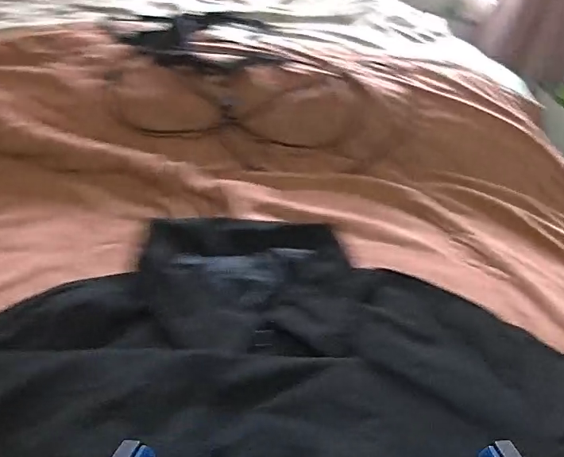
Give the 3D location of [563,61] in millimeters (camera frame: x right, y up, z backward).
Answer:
(933, 614, -1409)

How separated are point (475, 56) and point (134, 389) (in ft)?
3.108

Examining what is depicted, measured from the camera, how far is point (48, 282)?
14.72 inches

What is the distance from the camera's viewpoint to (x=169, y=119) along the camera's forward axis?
0.544m

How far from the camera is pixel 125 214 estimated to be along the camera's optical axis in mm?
458

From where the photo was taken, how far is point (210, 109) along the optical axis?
564mm

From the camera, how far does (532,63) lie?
4.616 feet

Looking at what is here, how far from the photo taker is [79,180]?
1.545ft

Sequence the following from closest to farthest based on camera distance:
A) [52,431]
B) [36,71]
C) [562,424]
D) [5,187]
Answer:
[52,431] → [562,424] → [5,187] → [36,71]

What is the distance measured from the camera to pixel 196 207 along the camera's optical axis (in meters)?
0.473

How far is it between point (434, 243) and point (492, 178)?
19.6cm

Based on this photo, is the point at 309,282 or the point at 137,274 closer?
the point at 137,274

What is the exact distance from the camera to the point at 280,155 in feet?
1.873

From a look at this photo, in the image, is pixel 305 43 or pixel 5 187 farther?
pixel 305 43

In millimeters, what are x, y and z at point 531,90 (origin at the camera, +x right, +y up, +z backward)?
(816, 498, -1454)

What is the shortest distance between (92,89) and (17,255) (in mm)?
235

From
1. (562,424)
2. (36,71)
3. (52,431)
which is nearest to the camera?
(52,431)

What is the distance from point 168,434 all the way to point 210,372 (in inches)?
2.17

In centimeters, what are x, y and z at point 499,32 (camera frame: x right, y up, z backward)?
(65.2, 63.9, -133.6)

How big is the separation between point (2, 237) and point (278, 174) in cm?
30.0

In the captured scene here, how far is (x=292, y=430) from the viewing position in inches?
11.20

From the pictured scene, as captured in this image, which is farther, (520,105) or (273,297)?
(520,105)

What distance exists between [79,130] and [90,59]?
116 mm
